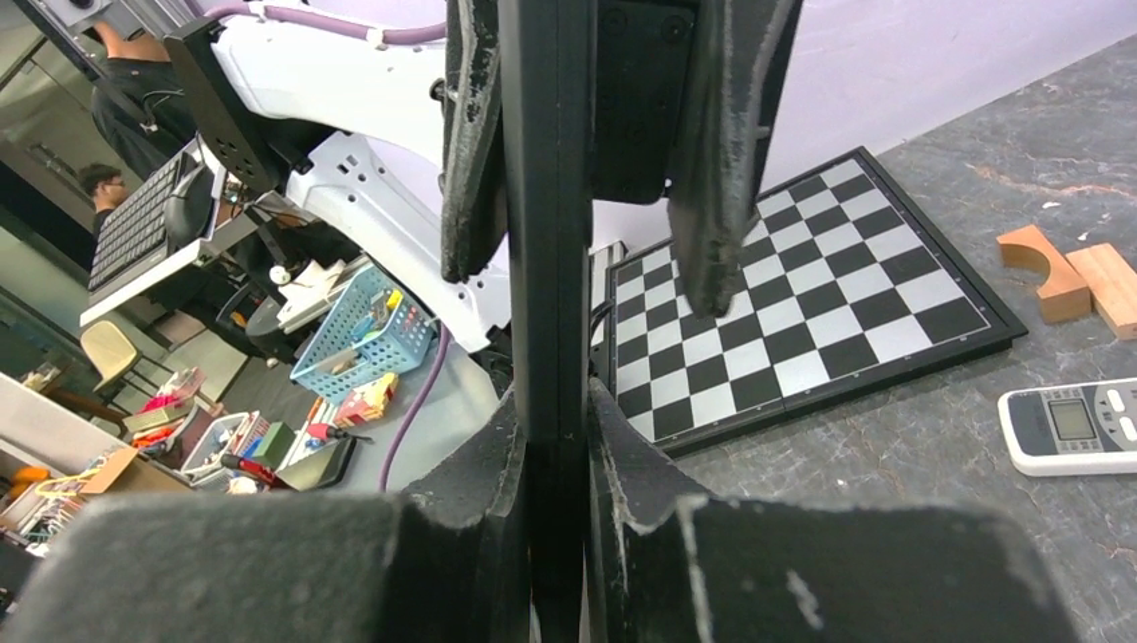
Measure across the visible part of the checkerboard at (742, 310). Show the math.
Real span ~ 30.5 cm
Edge pixels: (610, 354), (947, 244)
Span in pixels = sqrt((947 - 610)**2 + (354 - 244)**2) = 354 px
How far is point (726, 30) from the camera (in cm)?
10.2
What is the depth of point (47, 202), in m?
3.945
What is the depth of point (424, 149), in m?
0.324
